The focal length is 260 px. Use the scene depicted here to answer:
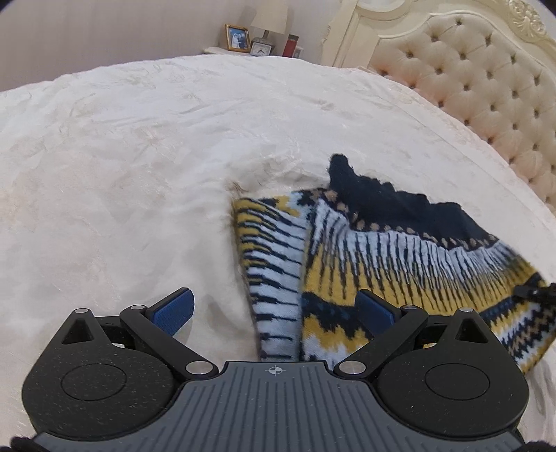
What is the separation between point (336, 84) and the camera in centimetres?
64.7

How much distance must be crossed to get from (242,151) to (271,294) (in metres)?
0.163

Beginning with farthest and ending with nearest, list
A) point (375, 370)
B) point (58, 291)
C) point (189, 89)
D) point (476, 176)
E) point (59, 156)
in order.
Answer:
1. point (476, 176)
2. point (189, 89)
3. point (59, 156)
4. point (58, 291)
5. point (375, 370)

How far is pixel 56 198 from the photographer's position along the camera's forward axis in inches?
6.04

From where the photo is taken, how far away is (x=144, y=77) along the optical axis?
0.340 m

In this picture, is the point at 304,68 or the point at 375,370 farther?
the point at 304,68

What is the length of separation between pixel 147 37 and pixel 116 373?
4.266ft

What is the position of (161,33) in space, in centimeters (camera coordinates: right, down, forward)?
(-51.8, -92.3, 84.8)

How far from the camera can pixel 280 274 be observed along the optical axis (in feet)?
0.597

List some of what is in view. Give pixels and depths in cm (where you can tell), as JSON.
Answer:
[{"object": "cream bedspread", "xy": [138, 173], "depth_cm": 20.2}, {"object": "tufted cream headboard", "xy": [487, 97]}, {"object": "small knitted sweater", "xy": [382, 250], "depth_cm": 22.2}, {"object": "red bottle", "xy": [290, 45], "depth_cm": 113.2}, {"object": "lamp", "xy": [267, 21], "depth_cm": 105.0}]

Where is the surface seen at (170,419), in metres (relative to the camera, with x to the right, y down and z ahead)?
(-0.022, 0.039, 0.042)

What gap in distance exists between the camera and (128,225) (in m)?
0.170

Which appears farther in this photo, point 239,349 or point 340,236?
point 340,236

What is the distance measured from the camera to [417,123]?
2.274 feet

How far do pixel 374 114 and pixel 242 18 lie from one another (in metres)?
1.120

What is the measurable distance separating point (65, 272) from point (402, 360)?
183 millimetres

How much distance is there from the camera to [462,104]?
855 millimetres

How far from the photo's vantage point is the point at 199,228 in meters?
0.190
